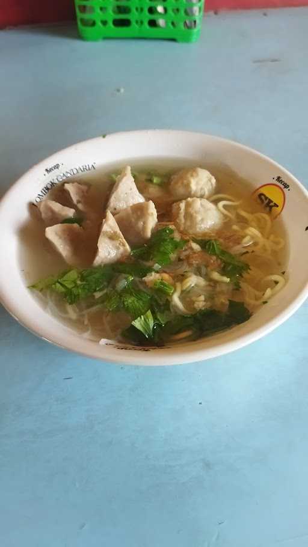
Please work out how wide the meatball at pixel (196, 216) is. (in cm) 3
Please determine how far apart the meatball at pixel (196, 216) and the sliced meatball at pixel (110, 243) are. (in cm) 6
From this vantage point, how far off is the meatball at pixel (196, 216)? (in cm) 48
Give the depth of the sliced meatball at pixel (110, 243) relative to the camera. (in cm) 46
